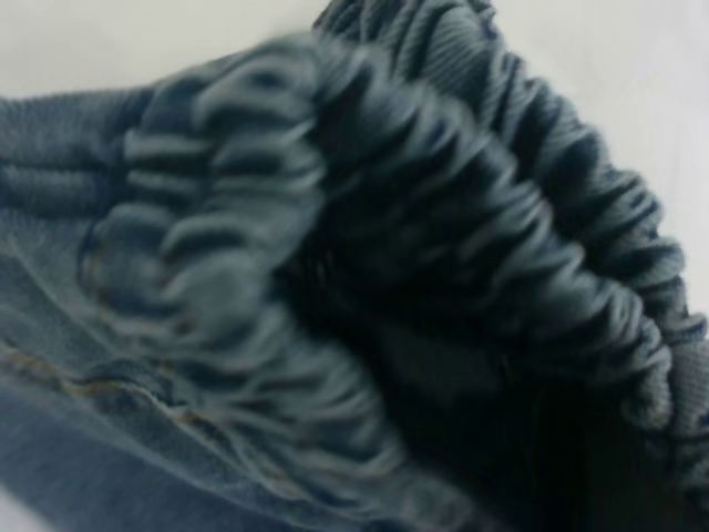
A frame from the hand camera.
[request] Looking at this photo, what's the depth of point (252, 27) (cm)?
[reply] 40.0cm
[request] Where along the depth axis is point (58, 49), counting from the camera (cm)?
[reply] 34.0cm
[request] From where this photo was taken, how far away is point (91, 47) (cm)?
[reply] 34.9cm
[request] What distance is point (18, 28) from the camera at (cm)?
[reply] 33.3cm
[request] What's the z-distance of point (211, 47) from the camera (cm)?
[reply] 38.3cm
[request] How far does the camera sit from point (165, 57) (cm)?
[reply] 36.7cm
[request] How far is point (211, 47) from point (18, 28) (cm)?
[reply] 9.7cm
